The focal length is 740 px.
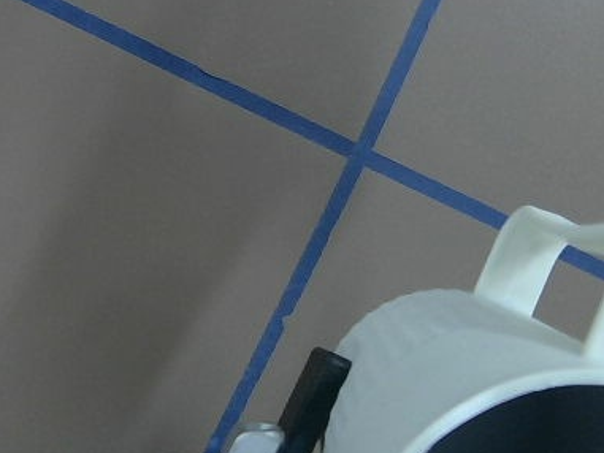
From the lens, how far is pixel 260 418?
0.424m

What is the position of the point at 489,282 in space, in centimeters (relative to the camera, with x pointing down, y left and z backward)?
(1.9, -6.2, -24.9)

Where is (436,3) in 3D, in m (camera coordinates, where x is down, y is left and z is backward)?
(-0.123, -0.074, -0.405)

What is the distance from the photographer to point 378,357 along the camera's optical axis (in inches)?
8.09

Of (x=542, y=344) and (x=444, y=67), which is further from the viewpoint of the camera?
(x=444, y=67)

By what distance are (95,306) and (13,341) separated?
50 millimetres

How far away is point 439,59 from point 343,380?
0.806 ft

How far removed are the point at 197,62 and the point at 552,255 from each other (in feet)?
0.759

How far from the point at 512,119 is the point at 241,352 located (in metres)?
0.201

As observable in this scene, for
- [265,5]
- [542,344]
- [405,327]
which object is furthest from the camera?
[265,5]

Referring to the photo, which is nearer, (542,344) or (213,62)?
(542,344)

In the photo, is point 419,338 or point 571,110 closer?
point 419,338

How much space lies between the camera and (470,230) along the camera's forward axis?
0.421 meters

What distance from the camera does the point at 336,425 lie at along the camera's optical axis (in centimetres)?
20.1

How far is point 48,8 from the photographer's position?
38.9cm

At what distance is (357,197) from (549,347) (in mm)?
235

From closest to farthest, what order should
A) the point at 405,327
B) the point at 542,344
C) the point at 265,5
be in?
the point at 542,344, the point at 405,327, the point at 265,5

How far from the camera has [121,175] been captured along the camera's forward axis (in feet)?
1.321

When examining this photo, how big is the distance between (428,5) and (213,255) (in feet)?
0.601

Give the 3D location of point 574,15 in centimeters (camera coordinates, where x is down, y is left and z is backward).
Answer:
(-11.8, -15.2, -41.1)

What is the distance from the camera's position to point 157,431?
0.421 m

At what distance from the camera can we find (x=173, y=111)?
0.401m

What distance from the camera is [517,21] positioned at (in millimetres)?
409
